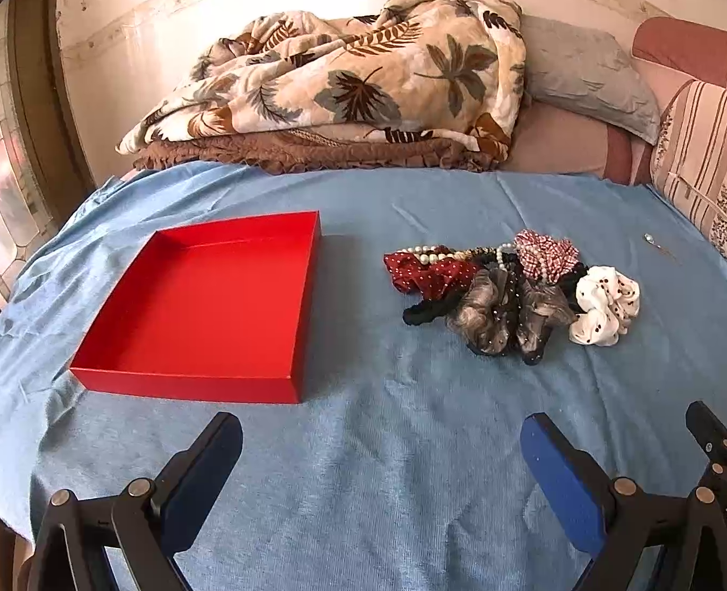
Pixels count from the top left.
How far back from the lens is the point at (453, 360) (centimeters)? roughly 25.9 cm
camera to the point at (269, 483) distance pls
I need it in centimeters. roughly 18.6 cm
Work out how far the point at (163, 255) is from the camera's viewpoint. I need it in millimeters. roughly 390 mm
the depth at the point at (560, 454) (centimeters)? roughly 7.4 cm
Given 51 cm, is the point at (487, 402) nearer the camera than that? yes
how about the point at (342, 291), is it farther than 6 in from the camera yes
